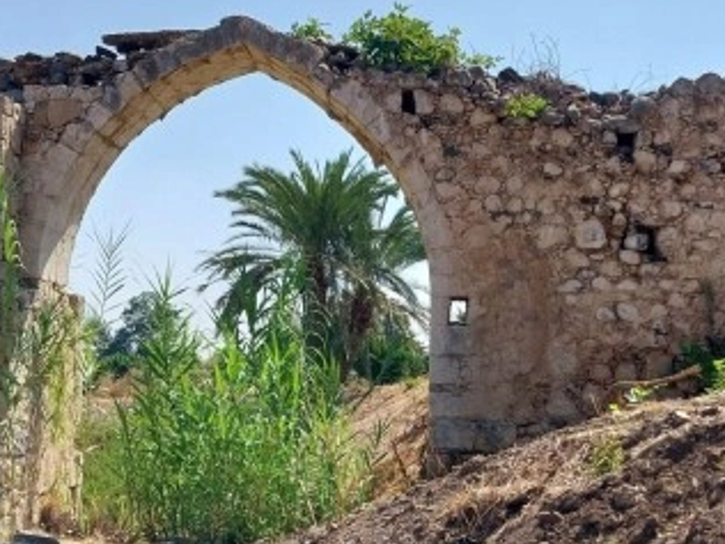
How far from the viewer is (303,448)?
28.0ft

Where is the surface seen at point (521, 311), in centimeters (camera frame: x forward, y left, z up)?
(966, -106, -26)

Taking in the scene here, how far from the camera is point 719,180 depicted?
31.6 feet

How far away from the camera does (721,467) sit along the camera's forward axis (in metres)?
5.24

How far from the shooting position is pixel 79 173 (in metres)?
9.91

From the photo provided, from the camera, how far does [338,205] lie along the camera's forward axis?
18841mm

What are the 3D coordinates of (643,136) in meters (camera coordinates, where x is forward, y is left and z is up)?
(9.73, -1.88, 0.91)

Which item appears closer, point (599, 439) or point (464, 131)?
point (599, 439)

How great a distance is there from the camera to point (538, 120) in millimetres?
9774

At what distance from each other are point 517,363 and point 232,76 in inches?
110

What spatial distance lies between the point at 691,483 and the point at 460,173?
188 inches

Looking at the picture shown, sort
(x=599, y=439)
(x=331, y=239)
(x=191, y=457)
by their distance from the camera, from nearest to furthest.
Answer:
(x=599, y=439) < (x=191, y=457) < (x=331, y=239)

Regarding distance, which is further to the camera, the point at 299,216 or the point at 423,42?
the point at 299,216

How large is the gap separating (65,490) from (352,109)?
3268 mm

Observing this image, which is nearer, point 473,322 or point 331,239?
point 473,322

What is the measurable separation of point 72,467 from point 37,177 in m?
2.04

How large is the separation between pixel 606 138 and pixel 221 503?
3535 millimetres

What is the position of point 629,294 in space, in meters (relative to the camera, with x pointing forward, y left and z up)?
(9.64, -1.78, -0.15)

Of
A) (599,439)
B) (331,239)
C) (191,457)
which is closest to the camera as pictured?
(599,439)

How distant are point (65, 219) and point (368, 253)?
9.21 metres

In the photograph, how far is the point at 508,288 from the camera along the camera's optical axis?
9693 millimetres

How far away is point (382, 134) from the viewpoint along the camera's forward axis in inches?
386

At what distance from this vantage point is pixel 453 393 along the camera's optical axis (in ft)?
31.6
